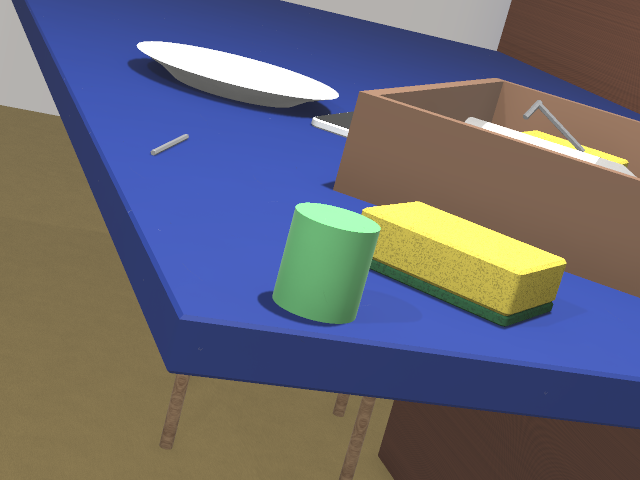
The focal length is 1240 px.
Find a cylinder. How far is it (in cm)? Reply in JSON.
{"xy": [325, 263], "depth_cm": 60.8}
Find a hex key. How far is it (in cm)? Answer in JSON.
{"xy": [556, 123], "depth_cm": 111.2}
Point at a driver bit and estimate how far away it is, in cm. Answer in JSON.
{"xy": [169, 144], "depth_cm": 89.9}
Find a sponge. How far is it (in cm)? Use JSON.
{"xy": [464, 263], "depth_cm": 69.6}
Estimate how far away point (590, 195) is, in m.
0.836
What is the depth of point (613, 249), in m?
0.836
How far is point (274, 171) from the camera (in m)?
0.918
